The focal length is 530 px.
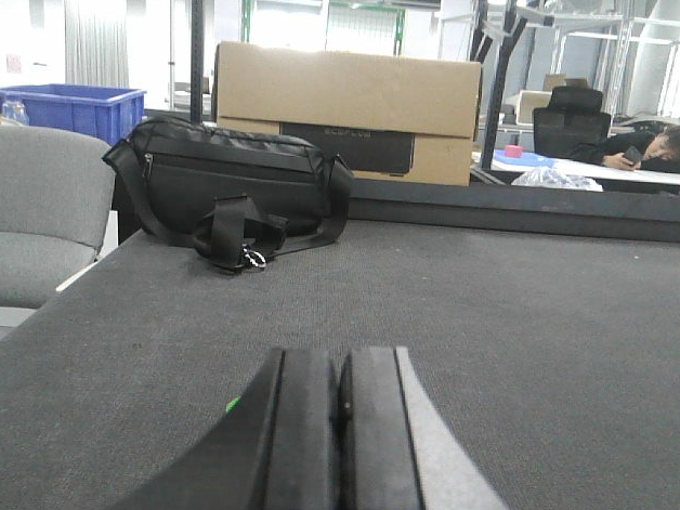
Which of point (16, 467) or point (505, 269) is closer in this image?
point (16, 467)

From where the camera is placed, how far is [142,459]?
0.342 metres

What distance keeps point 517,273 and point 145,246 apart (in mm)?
509

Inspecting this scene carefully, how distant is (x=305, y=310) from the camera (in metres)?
0.559

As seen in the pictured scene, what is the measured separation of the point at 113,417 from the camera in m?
0.379

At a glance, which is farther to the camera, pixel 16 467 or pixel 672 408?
pixel 672 408

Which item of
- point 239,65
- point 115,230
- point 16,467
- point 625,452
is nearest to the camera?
point 16,467

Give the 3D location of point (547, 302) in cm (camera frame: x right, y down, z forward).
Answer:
(24.4, 5.6, 64.1)

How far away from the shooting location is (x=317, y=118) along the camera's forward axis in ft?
2.943

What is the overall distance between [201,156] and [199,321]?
0.318 metres

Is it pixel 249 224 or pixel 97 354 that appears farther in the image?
pixel 249 224

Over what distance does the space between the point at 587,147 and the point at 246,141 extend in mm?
2071

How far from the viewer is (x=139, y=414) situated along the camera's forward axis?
38.3 cm

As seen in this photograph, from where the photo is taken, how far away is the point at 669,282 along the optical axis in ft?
2.460

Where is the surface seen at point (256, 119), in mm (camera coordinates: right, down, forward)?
(-142, -230, 894)

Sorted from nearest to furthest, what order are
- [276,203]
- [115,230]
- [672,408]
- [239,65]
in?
[672,408] < [276,203] < [239,65] < [115,230]

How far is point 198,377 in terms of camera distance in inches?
17.00

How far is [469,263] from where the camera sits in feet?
2.478

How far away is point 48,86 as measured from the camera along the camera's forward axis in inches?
64.54

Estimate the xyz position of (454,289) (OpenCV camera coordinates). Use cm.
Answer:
(13.9, 4.2, 65.4)

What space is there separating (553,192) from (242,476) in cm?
95.0

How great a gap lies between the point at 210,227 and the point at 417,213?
400 mm

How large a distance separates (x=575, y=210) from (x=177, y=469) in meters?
0.970
